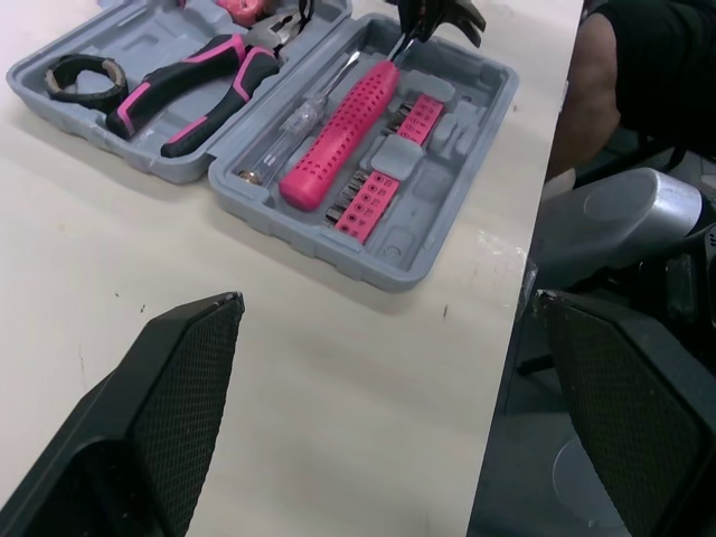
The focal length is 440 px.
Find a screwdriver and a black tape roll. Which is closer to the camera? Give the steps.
Screwdriver: pixel (304, 187), depth ≈ 21.7 cm
Black tape roll: pixel (63, 73), depth ≈ 24.5 cm
Comparison: 21.7 < 24.5
Answer: screwdriver
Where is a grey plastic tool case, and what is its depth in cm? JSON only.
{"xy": [148, 34], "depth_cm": 27.6}
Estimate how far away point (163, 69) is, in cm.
24.8
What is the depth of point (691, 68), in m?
0.73
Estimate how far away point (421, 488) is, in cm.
17.5
